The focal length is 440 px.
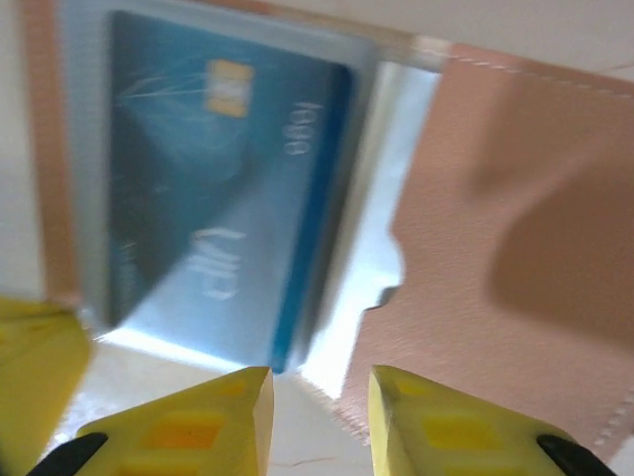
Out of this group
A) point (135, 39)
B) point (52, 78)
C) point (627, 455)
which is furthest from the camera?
point (627, 455)

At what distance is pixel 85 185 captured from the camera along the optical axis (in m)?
0.108

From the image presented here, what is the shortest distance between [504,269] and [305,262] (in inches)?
1.83

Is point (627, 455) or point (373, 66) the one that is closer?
point (373, 66)

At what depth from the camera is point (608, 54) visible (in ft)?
0.313

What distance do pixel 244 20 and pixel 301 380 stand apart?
10.6 cm

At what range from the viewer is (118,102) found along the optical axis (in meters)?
0.097

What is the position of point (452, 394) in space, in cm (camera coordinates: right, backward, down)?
(2.4, -7.7, 2.7)

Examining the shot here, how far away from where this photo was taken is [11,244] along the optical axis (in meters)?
0.134

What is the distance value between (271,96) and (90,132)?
4.5 centimetres

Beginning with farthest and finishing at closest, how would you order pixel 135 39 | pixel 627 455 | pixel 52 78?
pixel 627 455, pixel 52 78, pixel 135 39

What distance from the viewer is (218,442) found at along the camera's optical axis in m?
0.063

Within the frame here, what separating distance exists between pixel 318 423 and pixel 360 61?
0.119 metres

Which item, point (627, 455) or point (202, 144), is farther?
point (627, 455)

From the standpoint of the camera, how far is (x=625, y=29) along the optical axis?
0.305ft

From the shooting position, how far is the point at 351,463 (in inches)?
6.31

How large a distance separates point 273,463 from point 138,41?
0.148m

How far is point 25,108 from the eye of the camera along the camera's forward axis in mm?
115

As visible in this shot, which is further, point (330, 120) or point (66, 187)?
point (66, 187)

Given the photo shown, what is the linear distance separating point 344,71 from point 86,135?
63 millimetres

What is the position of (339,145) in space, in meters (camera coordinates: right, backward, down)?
(0.005, -0.097, -0.020)

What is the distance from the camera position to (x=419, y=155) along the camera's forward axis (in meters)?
0.097

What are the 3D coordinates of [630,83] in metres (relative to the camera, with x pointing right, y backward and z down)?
(0.070, -0.097, -0.035)
